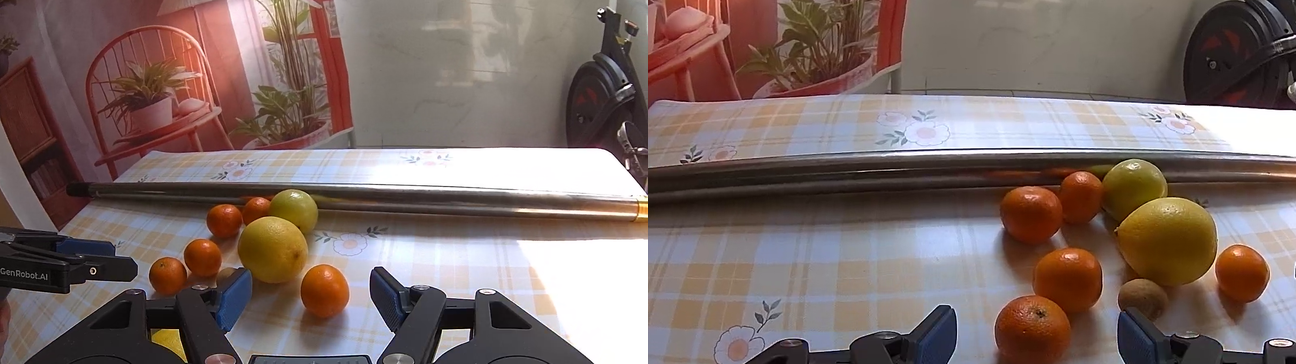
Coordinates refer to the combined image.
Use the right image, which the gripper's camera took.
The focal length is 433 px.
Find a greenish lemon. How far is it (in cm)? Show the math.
Position in the image: (1134, 190)
Endpoints: (1101, 203), (1159, 169)
Size in pixels = √((1159 − 1101)² + (203 − 169)²) = 67 px
Real size ≈ 4.7 cm
Distance from the camera = focal length × real size ÷ size in pixels = 433 × 4.7 ÷ 67 = 30.4 cm
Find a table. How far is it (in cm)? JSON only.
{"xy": [755, 261], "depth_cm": 22.2}
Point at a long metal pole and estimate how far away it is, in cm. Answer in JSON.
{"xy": [812, 177], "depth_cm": 26.0}
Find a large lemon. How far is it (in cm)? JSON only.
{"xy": [1168, 241], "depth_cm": 24.3}
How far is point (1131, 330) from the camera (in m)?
0.120
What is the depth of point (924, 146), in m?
0.338
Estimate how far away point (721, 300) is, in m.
0.196
